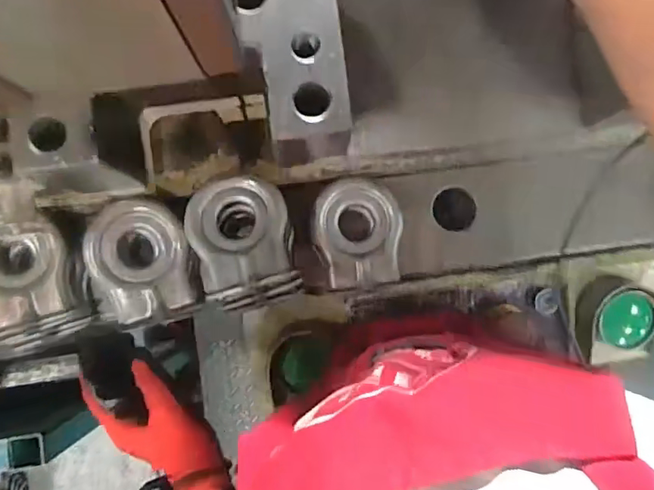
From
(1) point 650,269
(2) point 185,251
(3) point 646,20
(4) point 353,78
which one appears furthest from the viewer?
(1) point 650,269

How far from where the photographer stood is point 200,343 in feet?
1.931

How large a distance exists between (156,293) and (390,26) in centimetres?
33.2

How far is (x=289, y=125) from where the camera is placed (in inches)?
14.72

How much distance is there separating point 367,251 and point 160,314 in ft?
0.717

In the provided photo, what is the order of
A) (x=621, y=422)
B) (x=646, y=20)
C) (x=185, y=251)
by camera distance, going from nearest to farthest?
1. (x=621, y=422)
2. (x=646, y=20)
3. (x=185, y=251)

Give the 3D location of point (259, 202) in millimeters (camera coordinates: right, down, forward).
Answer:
(-65, -41, 514)

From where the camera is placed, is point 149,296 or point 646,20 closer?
point 646,20

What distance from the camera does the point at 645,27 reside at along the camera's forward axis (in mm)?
286

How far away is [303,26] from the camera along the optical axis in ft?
1.238

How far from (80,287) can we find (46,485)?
1.949ft

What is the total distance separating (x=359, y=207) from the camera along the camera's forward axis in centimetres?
56.7

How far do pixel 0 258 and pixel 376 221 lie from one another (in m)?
0.384

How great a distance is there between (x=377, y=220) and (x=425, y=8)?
20.8cm

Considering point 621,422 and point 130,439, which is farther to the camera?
point 130,439

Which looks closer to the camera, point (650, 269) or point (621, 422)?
point (621, 422)

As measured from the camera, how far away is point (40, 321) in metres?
0.516

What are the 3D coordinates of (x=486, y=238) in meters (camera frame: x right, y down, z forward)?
(0.180, -0.007, 0.602)

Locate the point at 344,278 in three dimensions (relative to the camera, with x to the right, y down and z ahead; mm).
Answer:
(18, 35, 551)

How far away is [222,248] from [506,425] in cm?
31.6

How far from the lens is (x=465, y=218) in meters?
0.602

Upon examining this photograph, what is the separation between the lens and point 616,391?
271 mm

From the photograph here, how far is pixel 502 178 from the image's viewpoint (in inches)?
23.18
